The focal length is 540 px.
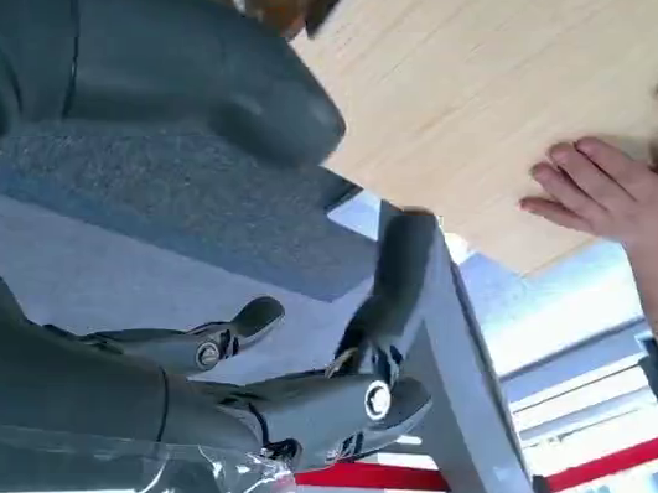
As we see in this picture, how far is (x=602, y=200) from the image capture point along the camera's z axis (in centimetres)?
46.3

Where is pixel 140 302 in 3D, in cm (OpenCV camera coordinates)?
(-66.8, 20.1, 190.1)

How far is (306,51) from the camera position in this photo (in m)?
0.322

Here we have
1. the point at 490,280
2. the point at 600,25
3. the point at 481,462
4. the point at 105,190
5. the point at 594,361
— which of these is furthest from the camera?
the point at 594,361

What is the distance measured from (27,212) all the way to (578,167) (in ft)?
4.681

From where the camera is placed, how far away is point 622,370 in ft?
10.338

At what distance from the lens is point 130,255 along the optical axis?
167.3 centimetres

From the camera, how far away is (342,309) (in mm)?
2197

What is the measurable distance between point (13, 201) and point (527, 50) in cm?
142.5

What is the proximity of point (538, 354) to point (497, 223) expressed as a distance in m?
2.883

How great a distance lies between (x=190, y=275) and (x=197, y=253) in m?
0.132

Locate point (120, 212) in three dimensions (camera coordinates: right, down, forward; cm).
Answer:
(-58.3, -9.5, 150.6)

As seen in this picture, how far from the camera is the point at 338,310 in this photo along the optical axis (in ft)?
7.191

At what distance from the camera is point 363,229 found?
1708 millimetres

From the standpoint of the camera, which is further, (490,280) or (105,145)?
(490,280)

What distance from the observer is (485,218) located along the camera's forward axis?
49.9 centimetres

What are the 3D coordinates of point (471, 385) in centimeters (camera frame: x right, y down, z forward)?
(34.8, 34.1, 129.5)

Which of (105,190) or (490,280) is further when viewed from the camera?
(490,280)

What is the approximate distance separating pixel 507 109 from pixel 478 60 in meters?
0.056

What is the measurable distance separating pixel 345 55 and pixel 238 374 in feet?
7.898

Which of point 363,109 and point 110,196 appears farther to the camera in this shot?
point 110,196

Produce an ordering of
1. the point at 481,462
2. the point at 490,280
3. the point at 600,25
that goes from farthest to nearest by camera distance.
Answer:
the point at 490,280 > the point at 481,462 > the point at 600,25

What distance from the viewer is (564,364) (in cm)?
315.3
